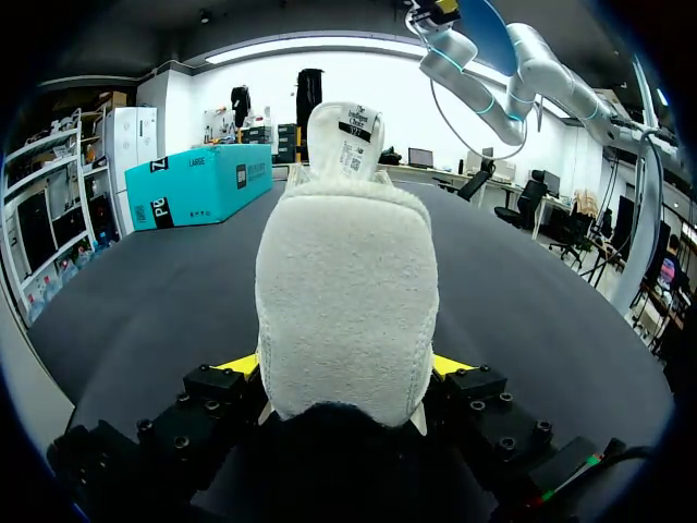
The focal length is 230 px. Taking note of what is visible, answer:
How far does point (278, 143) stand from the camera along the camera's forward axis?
8.058ft

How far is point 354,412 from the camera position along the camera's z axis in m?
0.061

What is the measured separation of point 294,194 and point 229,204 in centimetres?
44.6

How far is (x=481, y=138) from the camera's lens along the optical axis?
105.31 inches

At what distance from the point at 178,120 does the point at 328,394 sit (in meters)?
4.004

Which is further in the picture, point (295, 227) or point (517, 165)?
point (517, 165)

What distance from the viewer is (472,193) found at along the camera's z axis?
1997 millimetres

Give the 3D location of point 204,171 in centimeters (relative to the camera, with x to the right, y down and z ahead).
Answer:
(-26.8, -18.0, 34.6)

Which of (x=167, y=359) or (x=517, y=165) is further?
(x=517, y=165)

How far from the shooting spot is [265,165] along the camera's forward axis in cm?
63.2

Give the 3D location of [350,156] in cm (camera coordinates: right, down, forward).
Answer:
(0.3, -8.0, 15.3)

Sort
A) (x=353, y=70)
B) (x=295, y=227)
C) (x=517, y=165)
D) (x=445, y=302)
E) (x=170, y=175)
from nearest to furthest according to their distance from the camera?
(x=295, y=227), (x=445, y=302), (x=170, y=175), (x=353, y=70), (x=517, y=165)

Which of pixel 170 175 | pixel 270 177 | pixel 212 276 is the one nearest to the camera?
pixel 212 276

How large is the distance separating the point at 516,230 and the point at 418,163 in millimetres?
2649

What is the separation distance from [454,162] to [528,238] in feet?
10.107

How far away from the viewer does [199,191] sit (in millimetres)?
364

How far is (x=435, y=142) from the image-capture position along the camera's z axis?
107.93 inches

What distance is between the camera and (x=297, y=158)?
7.595 feet

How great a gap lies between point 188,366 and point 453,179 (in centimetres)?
320.0

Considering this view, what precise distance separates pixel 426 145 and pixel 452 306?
3.268 metres

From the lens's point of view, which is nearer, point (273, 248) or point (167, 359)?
point (273, 248)

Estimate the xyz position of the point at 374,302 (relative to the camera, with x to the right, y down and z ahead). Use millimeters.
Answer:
(7, 9, 61)

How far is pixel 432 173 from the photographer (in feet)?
8.719
